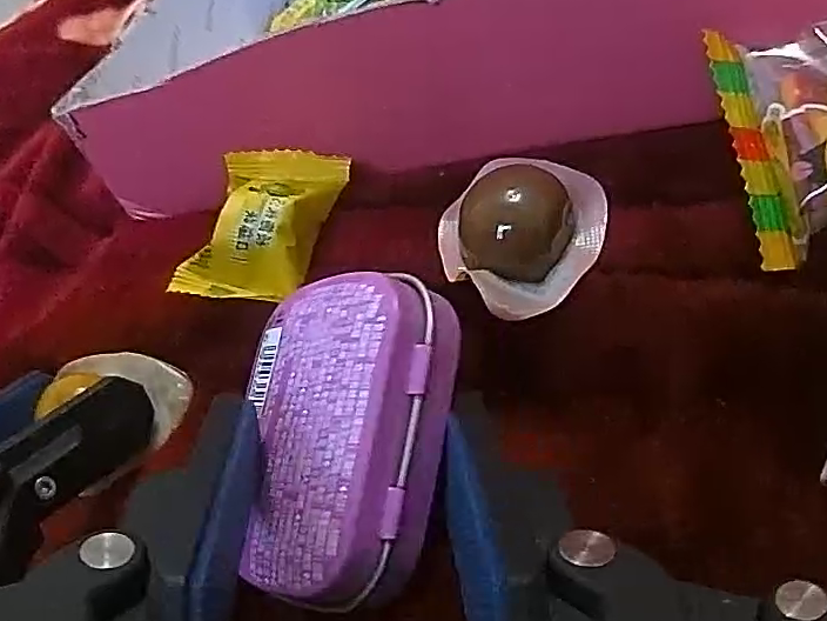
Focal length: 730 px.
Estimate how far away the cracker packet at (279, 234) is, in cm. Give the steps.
Real size ≈ 2.4 cm
Edges: (221, 208), (313, 249)
Size in pixels = sqrt((313 - 221)^2 + (249 - 208)^2) = 101 px
Distance = focal length * real size / size in pixels = 730 * 2.4 / 101 = 17.3 cm
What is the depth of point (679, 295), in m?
0.124
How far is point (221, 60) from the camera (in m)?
0.176
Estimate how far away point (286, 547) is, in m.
0.105
